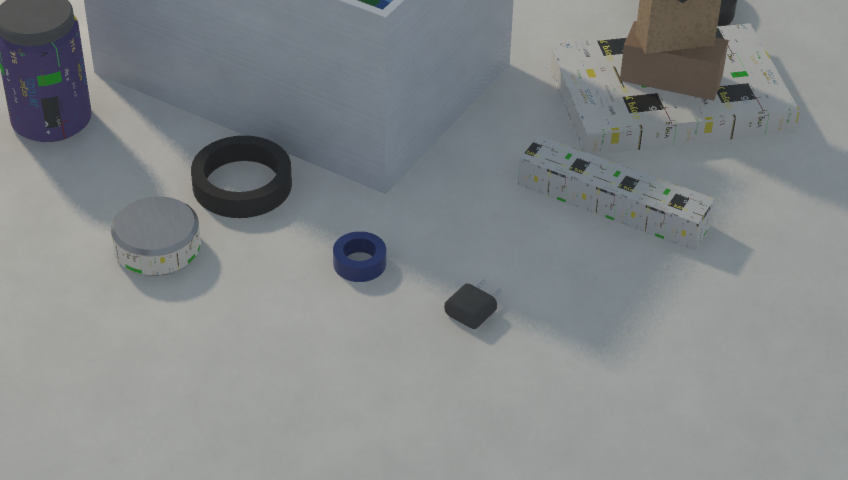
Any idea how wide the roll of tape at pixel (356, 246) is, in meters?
0.05m.

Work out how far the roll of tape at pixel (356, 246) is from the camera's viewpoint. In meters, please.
1.68m.

